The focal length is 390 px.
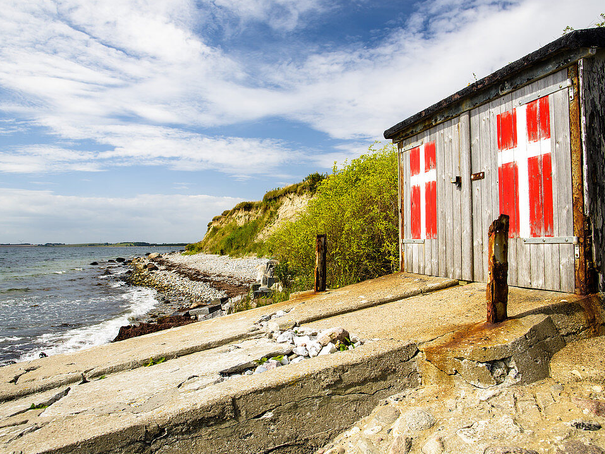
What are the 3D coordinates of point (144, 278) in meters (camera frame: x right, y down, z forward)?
(-9.69, 3.17, 24.04)

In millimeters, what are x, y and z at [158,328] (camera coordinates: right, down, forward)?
(-3030, 2147, 8279)

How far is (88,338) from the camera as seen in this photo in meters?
9.53

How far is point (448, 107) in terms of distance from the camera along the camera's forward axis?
630 cm

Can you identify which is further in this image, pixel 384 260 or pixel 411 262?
pixel 384 260

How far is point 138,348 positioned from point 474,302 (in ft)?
14.5

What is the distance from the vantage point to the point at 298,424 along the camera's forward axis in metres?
3.15

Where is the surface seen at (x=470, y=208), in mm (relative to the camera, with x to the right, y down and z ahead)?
(2552, -282, 5822)

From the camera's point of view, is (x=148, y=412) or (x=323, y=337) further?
(x=323, y=337)

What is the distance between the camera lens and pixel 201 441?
2881mm

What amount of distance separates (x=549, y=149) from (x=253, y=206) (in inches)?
1241

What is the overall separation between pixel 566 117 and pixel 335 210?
19.5 feet

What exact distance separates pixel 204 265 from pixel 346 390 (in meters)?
25.9

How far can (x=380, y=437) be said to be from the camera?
3.07m

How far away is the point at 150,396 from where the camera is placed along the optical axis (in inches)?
131

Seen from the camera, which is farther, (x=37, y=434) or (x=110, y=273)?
(x=110, y=273)

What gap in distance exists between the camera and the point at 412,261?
729 centimetres

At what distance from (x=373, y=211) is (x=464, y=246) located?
3.29 metres

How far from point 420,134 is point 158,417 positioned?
6.13 metres

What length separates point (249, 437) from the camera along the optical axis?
9.83 ft

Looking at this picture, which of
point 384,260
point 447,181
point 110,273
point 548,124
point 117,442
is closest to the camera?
point 117,442

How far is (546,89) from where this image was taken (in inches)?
179

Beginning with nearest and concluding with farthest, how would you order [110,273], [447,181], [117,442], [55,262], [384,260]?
[117,442], [447,181], [384,260], [110,273], [55,262]
